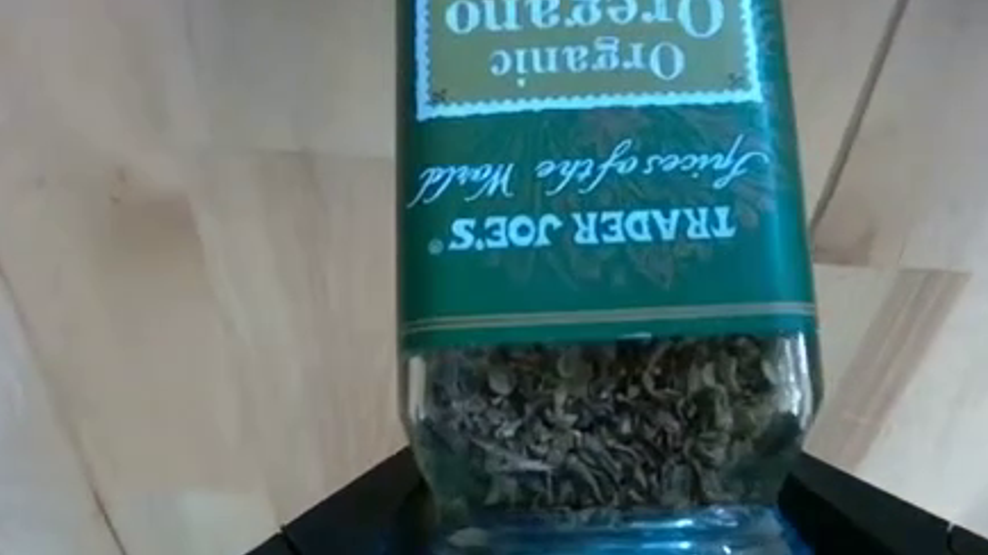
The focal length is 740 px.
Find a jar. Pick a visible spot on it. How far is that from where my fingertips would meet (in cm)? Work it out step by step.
Where the fingertips would meet: pixel (607, 475), depth ≈ 10.9 cm
Jar: pixel (611, 353), depth ≈ 7.0 cm
Ahead = object depth − fingertip depth = 7.0 − 10.9 = -3.9 cm
Right of the fingertips ≈ -0.3 cm
Down from the fingertips ≈ -1.8 cm
Straight-line distance = √(ahead² + right² + down²) = √((-3.9)² + (-0.3)² + (-1.8)²) = 4.3 cm
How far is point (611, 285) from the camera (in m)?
0.069
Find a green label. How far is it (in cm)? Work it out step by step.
Pixel: (604, 221)
Edges: (400, 148), (792, 137)
Span in pixels = √((792 − 400)² + (148 − 137)²) = 392 px
Physical span ≈ 3.9 cm
Depth = focal length × physical span ÷ span in pixels = 740 × 3.9 ÷ 392 = 7.4 cm
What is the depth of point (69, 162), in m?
0.145
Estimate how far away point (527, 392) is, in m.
0.071
